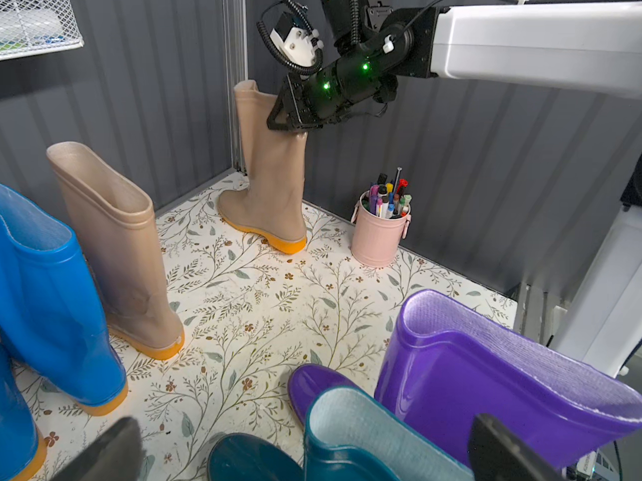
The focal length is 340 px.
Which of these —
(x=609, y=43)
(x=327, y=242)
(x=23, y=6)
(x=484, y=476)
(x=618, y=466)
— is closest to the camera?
(x=484, y=476)

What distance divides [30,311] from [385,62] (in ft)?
1.434

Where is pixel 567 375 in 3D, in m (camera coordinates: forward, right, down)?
(0.236, 0.165, 0.085)

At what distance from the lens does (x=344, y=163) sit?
2.540ft

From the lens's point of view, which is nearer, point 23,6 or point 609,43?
point 609,43

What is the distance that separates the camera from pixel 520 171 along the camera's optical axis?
1.973 feet

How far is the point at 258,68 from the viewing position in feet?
2.514

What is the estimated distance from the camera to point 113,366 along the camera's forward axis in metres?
0.397

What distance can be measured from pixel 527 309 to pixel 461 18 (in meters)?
0.527

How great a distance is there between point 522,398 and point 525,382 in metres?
0.014

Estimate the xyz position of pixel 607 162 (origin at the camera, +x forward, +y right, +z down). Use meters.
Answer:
(0.537, 0.434, -0.111)

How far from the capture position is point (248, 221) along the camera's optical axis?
0.701m

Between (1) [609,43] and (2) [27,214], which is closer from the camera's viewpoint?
(1) [609,43]

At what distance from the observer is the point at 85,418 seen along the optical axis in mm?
417

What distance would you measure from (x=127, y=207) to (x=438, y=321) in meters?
0.303

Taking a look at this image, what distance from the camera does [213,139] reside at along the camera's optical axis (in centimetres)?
83.2

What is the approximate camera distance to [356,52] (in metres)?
0.396

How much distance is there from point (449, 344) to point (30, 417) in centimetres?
45.5

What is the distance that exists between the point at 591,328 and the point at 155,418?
0.504 meters

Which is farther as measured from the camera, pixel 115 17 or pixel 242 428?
pixel 115 17

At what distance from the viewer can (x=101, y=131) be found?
0.581 meters

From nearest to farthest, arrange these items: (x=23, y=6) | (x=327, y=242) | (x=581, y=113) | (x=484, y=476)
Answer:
(x=484, y=476), (x=23, y=6), (x=581, y=113), (x=327, y=242)

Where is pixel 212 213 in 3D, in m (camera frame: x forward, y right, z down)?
(0.746, -0.246, -0.057)
